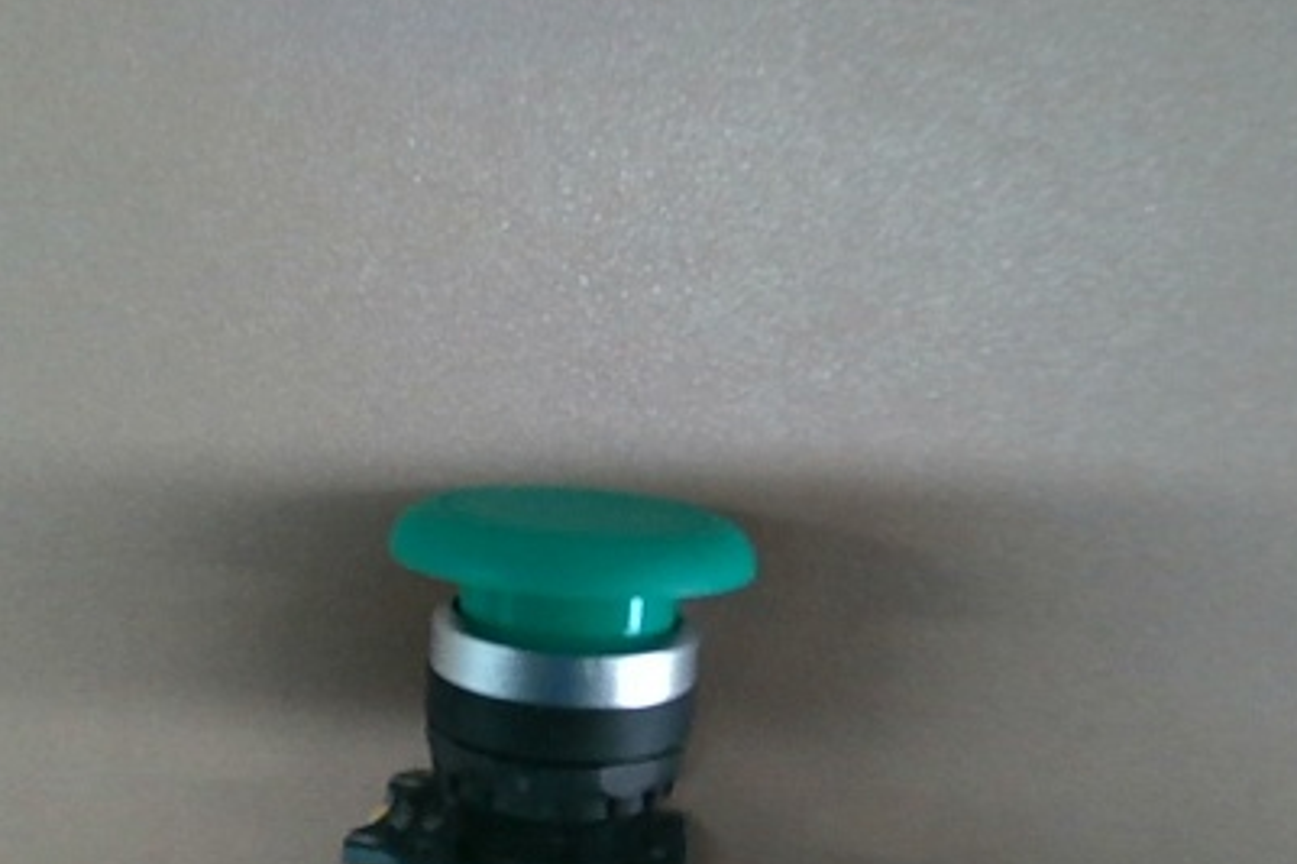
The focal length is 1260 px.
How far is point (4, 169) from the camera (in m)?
0.155
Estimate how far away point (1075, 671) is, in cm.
14.9
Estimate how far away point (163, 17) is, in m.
0.150
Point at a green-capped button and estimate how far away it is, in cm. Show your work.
Pixel: (551, 567)
Opposite edges: (409, 567), (755, 567)
Span in the image = 755 - 409 = 346 px
True span ~ 3.7 cm
Depth = focal length * true span / span in the image = 1260 * 3.7 / 346 = 13.5 cm
